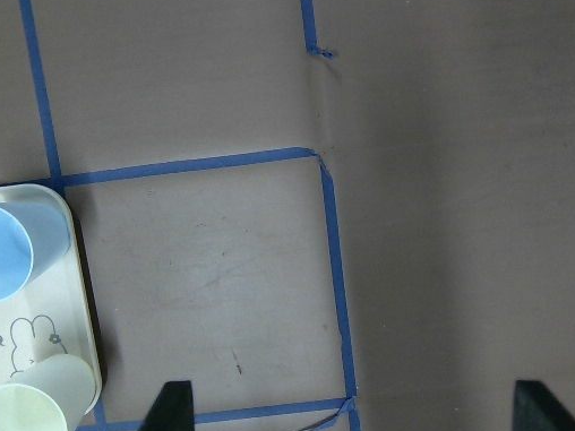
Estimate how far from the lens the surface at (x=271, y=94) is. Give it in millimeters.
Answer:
457 mm
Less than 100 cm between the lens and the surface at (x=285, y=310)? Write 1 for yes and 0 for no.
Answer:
1
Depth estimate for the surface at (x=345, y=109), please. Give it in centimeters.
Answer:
45.5 cm
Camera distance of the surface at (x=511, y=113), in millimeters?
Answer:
447 mm
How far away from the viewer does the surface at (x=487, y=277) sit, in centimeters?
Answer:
47.1 cm
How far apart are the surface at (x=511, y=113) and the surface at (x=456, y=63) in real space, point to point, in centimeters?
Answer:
6.5 cm
